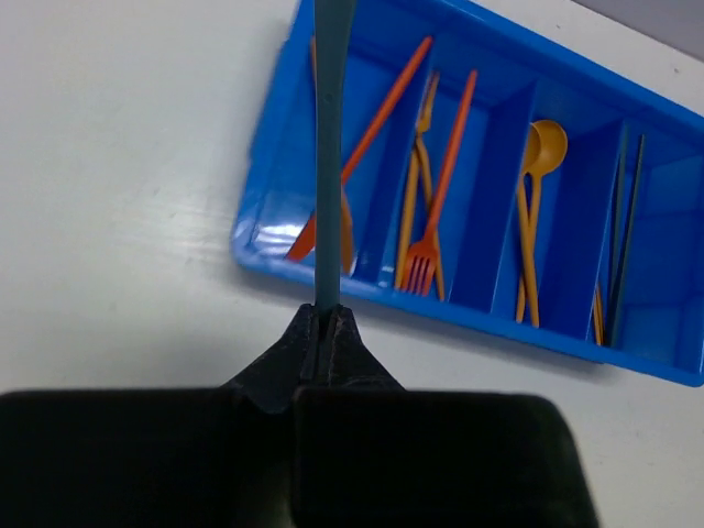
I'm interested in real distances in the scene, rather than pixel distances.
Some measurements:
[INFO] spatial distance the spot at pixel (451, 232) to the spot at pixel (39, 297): 293mm.
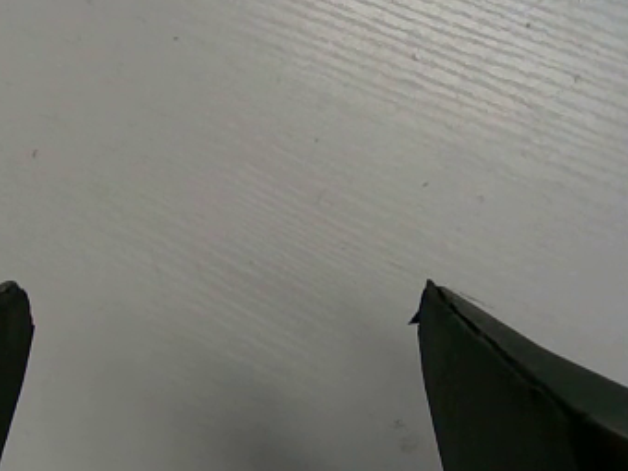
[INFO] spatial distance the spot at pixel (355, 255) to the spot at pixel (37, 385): 136mm.
